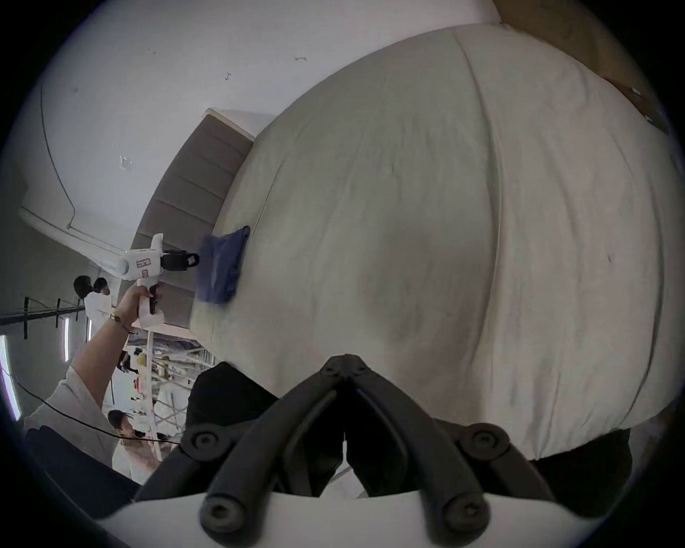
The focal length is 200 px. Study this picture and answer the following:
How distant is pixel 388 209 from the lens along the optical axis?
0.768ft

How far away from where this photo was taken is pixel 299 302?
286 millimetres

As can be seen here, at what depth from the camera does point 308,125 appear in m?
0.50

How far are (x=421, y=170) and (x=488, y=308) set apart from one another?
17.8cm

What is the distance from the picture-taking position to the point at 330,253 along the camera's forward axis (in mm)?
273

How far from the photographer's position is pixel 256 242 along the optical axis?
17.17 inches

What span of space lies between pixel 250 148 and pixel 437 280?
4.243 feet

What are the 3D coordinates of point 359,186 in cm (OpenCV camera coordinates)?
(2.5, -12.9, 27.7)

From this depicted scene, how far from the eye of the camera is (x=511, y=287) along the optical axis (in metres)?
0.13

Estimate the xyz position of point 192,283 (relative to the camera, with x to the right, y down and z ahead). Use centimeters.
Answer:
(-65.9, 3.8, 73.6)

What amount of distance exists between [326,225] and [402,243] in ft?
0.43

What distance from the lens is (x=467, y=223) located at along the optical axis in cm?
17.1

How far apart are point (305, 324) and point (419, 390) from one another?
0.549 feet

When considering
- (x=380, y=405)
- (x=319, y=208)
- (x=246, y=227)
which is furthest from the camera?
(x=246, y=227)

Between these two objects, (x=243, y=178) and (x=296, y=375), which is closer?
(x=296, y=375)

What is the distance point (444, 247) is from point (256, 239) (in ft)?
1.31

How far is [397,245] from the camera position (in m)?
0.21

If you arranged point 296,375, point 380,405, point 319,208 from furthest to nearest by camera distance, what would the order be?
1. point 319,208
2. point 296,375
3. point 380,405

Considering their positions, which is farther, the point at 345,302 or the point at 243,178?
the point at 243,178

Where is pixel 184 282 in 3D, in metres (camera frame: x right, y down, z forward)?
(-0.685, 0.036, 0.704)

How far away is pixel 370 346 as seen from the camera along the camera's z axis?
19.9 cm

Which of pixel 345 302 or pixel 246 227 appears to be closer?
pixel 345 302

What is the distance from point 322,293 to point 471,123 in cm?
31.4
